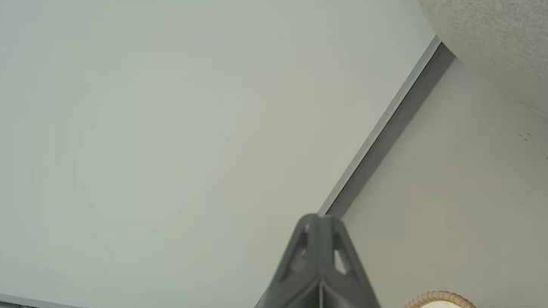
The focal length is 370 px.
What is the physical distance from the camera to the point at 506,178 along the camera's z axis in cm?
52.9

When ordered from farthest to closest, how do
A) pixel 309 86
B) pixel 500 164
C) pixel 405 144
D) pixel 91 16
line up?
pixel 405 144 > pixel 309 86 > pixel 91 16 > pixel 500 164

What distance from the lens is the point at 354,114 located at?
743mm

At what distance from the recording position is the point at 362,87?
71.7 centimetres

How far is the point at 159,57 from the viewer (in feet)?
2.13

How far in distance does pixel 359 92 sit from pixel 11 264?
2.629 ft

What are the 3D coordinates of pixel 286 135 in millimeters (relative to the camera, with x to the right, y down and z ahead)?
(25, -35, 743)

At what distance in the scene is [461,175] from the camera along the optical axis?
60.9cm

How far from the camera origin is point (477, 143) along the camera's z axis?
0.60 meters

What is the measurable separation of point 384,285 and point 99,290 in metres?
0.65

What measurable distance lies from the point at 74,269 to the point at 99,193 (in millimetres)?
217

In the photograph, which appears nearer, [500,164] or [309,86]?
[500,164]

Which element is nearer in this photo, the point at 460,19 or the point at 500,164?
the point at 460,19

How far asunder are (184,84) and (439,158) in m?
0.48

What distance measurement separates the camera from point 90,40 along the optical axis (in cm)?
62.4

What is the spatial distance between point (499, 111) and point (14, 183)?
2.841ft

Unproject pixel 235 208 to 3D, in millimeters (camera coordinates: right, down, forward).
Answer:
(-82, 121, 808)

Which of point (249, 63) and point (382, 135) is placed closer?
point (249, 63)

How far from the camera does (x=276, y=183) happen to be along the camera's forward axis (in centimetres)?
79.0

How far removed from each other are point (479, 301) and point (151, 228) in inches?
25.19

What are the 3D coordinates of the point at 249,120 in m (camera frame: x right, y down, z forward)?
(-0.044, -0.063, 0.719)

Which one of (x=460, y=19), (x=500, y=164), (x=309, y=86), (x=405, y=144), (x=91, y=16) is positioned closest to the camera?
(x=460, y=19)

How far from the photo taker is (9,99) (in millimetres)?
644
